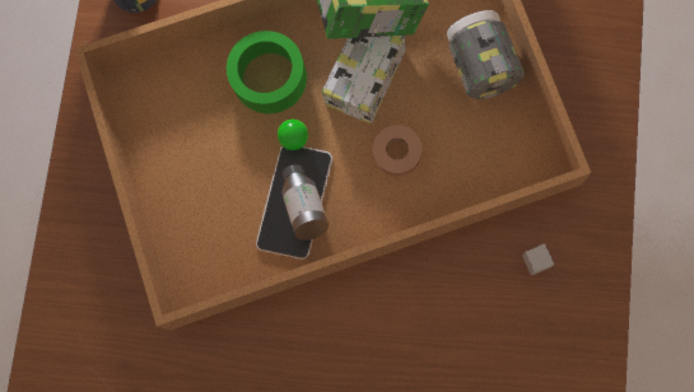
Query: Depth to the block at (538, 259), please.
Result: 1.23 m
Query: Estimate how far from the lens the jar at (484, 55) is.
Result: 1.25 m
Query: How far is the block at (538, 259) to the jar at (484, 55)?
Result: 0.28 m
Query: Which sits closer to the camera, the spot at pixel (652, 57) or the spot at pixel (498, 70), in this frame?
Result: the spot at pixel (498, 70)
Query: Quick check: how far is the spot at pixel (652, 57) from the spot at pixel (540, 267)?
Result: 1.04 m
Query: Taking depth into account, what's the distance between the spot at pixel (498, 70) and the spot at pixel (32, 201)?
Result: 1.26 m
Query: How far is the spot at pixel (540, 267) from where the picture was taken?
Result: 1.23 m
